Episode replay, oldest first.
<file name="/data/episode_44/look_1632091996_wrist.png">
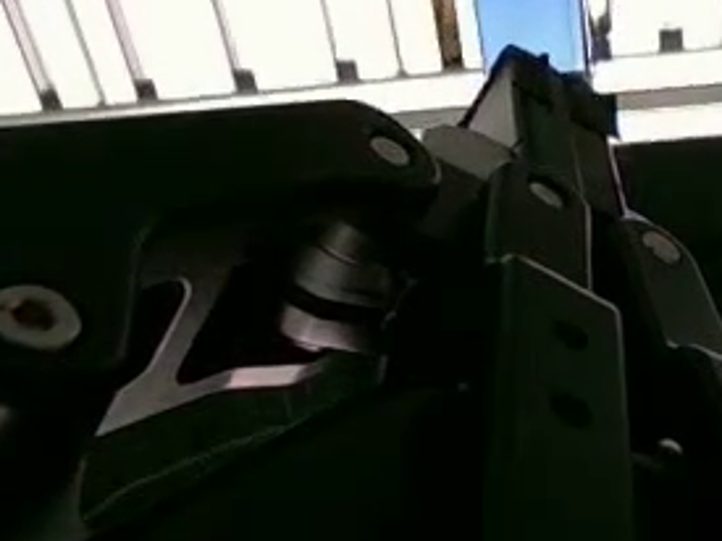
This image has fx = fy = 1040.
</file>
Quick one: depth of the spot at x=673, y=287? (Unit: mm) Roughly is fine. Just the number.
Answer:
119
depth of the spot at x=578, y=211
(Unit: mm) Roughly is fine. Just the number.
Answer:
121
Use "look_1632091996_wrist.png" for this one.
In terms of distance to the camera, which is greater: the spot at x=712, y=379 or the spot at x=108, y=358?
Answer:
spot at x=712, y=379
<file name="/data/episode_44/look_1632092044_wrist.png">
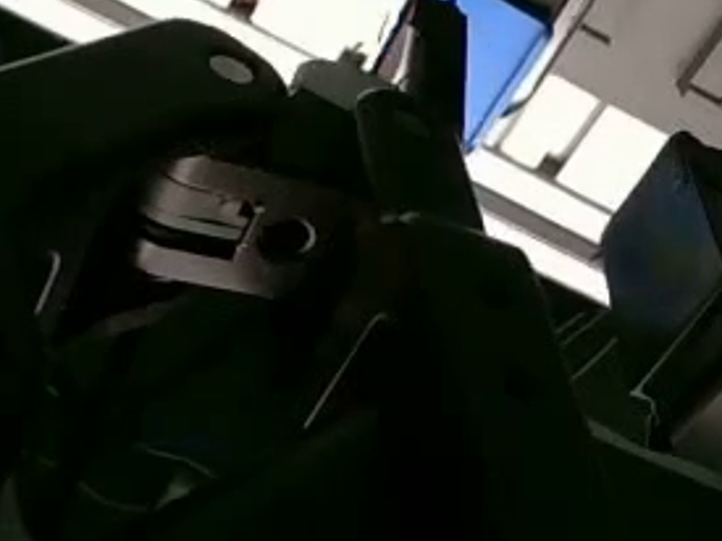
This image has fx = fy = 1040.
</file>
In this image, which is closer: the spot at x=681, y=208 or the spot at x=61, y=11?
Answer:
spot at x=681, y=208
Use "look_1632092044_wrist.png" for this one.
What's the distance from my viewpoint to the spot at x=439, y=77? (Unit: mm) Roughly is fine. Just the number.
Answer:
131
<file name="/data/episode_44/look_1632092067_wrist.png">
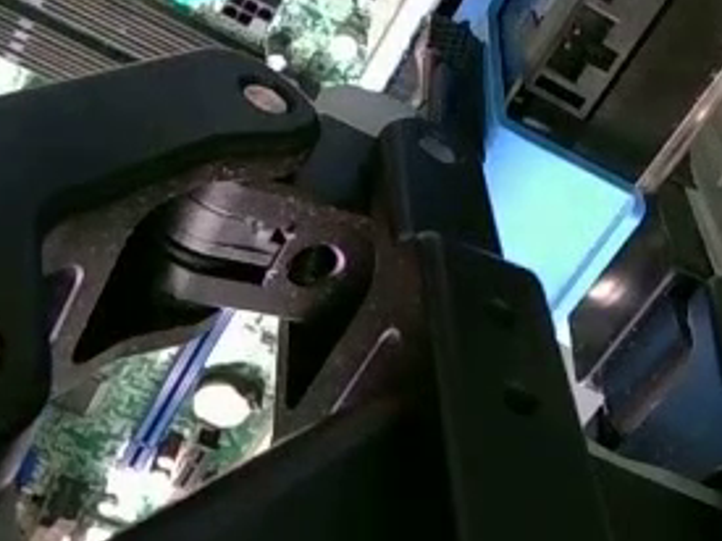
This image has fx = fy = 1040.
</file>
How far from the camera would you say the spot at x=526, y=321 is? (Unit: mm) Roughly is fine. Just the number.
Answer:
90
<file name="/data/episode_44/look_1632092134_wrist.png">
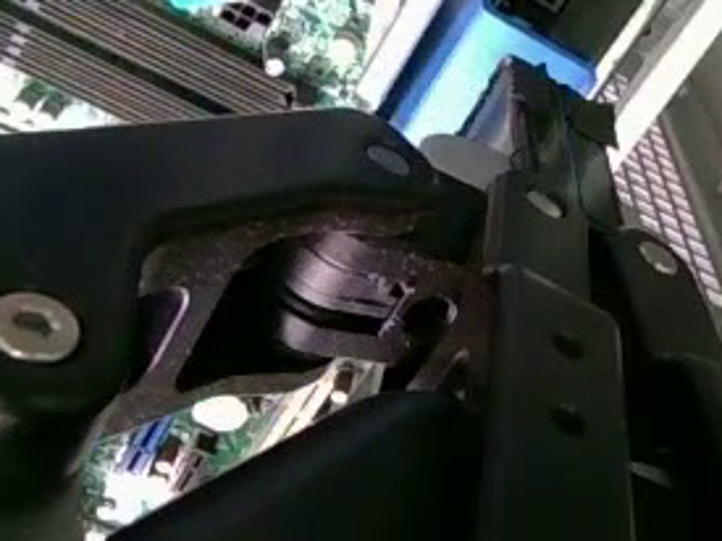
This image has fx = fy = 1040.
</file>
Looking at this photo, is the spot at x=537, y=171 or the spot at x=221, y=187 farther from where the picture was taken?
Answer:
spot at x=537, y=171
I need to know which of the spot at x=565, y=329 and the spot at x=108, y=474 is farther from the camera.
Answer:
spot at x=108, y=474
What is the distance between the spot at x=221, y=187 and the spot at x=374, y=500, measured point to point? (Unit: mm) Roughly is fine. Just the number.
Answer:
33
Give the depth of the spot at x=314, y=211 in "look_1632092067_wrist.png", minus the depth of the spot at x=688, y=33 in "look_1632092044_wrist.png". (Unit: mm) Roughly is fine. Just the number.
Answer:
-215
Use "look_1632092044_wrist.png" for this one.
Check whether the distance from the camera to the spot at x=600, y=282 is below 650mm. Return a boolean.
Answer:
true
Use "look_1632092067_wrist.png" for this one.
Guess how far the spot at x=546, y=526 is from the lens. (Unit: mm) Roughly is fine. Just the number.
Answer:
72
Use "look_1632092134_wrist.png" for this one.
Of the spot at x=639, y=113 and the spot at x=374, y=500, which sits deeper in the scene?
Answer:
spot at x=639, y=113
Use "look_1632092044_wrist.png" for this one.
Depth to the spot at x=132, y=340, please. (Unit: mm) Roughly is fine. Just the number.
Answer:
101
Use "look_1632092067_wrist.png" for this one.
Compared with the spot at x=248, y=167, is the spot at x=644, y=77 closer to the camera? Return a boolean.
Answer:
false
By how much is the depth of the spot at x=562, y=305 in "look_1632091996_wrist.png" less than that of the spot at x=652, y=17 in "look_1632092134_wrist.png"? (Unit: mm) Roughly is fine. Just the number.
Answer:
63
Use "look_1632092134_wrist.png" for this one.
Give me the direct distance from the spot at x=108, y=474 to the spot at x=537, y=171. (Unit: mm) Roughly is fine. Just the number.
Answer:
324
